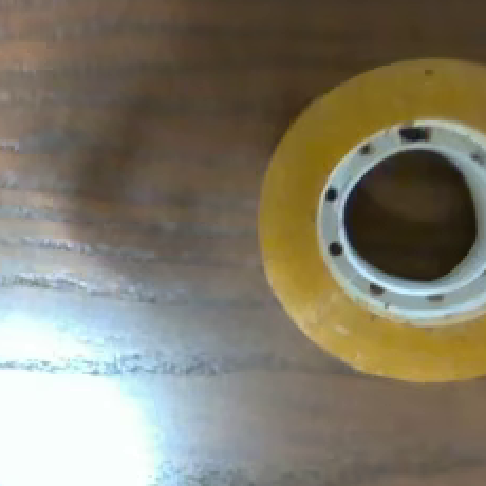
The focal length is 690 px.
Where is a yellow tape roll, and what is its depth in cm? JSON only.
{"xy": [444, 330], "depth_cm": 11.7}
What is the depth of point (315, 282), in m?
0.119
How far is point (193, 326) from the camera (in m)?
0.141
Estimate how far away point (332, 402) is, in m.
0.139
